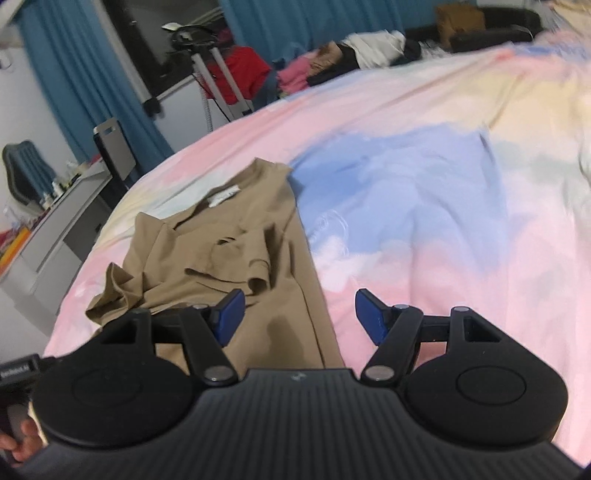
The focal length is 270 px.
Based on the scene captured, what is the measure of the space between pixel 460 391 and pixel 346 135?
422mm

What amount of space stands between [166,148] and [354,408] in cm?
201.1

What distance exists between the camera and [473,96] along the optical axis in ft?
1.23

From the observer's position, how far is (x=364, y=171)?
1.103 ft

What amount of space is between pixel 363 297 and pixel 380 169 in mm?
240

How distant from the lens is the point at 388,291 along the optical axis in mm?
208

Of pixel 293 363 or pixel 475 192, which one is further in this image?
pixel 475 192

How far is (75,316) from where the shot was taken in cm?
36.3

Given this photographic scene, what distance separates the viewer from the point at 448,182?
0.26 metres

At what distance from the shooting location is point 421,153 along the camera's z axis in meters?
0.32

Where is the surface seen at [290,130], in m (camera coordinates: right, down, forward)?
(-0.018, -0.191, 0.500)

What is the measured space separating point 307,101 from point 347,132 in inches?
7.94

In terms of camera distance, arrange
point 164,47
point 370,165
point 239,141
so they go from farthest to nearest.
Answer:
1. point 164,47
2. point 239,141
3. point 370,165

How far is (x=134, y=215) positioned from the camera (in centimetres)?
54.0

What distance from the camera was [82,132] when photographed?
4.878ft

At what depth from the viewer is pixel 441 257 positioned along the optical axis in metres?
0.20

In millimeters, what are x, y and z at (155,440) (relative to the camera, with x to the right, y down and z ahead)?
(-28, 40, 35)

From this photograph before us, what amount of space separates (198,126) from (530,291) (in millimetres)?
1916

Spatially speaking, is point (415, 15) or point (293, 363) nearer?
point (293, 363)

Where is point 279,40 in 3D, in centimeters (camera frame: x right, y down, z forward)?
(-12.0, -111.0, 132.6)

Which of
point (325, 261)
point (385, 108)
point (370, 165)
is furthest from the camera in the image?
point (385, 108)

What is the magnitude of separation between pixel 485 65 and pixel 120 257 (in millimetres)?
896

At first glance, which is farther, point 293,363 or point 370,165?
point 370,165
